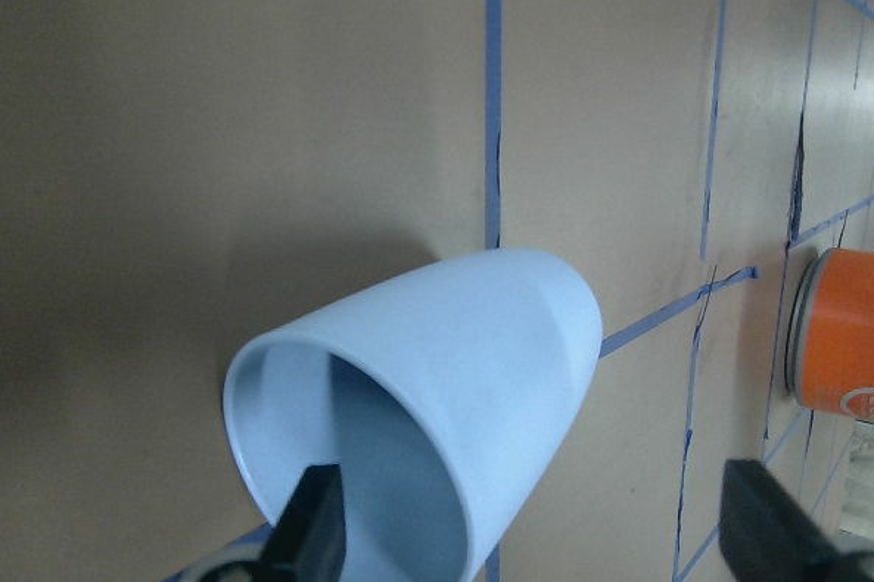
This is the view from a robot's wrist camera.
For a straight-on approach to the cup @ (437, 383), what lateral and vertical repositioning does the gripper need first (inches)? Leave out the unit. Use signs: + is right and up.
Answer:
(-0.9, +0.9)
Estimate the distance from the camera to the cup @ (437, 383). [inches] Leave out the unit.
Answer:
6.1
